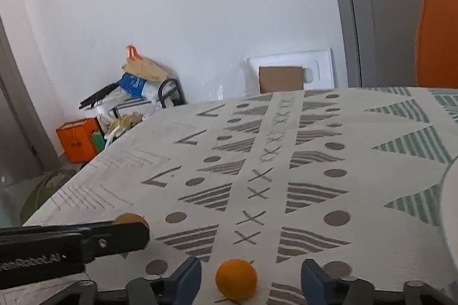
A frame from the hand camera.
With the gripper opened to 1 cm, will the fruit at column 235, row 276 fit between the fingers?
no
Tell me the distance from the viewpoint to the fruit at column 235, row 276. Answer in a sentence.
I'd say 17 cm.
